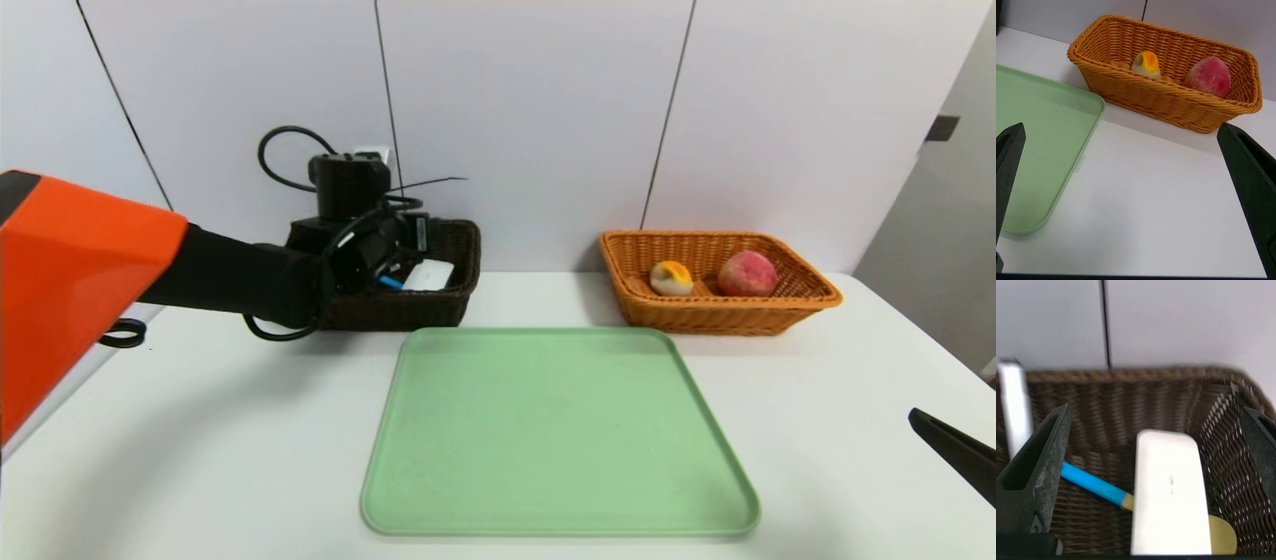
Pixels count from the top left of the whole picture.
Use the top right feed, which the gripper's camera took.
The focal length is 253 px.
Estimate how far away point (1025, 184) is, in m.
0.32
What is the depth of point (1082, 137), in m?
0.38
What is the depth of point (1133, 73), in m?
0.36
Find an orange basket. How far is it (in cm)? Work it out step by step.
Pixel: (1159, 97)
Edge pixels: (1070, 45), (1262, 104)
Size in pixels = √((1262 - 1070)² + (104 - 45)²) = 201 px
Actual size ≈ 29.1 cm
Distance from the camera = focal length · actual size / size in pixels = 253 · 29.1 / 201 = 36.6 cm
